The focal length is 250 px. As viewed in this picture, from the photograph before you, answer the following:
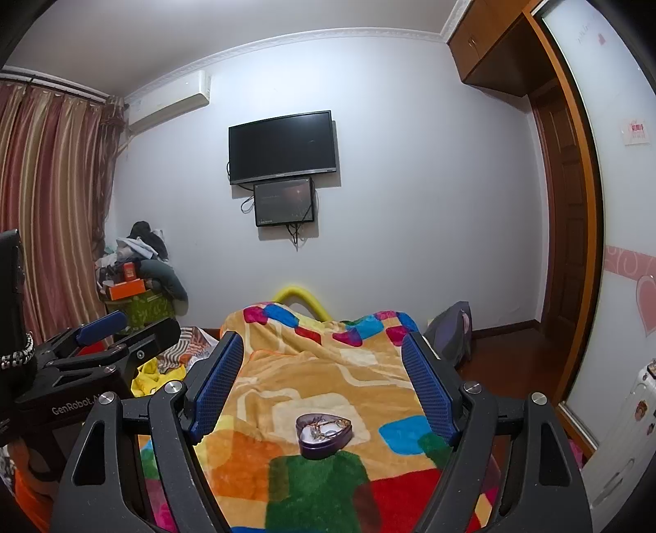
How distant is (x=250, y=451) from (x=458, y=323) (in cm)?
145.2

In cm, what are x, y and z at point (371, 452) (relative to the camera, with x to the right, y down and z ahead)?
(8.4, 29.4, 32.8)

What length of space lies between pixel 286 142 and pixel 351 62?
2.756 feet

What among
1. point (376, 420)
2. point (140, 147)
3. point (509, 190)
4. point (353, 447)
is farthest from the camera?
point (140, 147)

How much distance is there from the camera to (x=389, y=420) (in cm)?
41.0

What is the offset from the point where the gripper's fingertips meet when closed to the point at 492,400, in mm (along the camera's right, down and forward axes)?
(66, 14, -57)

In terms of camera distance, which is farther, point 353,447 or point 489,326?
point 489,326

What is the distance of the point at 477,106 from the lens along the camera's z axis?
134.4 cm

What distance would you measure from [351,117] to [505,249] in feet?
4.83

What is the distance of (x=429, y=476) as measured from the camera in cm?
25.0

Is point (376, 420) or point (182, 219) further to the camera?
point (182, 219)

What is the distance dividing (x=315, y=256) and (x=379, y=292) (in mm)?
498

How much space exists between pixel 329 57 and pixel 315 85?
29.4cm

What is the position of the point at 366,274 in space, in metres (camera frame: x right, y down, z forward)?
(0.311, 0.021, 1.673)

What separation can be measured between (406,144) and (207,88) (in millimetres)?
1584

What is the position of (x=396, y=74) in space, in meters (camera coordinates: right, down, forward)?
(0.559, -1.430, 1.374)

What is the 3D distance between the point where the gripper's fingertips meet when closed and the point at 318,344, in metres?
0.73

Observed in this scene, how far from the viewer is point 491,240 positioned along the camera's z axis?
153.6 cm

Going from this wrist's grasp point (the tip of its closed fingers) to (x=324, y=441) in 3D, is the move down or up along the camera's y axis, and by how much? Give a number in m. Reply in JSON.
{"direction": "down", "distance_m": 0.232}

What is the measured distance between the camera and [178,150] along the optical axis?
63.95 inches

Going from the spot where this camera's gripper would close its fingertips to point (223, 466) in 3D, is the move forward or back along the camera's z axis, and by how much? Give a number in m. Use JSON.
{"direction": "forward", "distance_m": 0.147}

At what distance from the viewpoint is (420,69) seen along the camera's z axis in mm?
1338

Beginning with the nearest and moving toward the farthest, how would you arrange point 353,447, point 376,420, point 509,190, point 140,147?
point 353,447, point 376,420, point 509,190, point 140,147

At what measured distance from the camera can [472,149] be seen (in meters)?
1.43

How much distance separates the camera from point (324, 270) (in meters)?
1.70

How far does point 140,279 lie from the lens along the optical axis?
142.3cm

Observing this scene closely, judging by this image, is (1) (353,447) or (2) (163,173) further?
(2) (163,173)
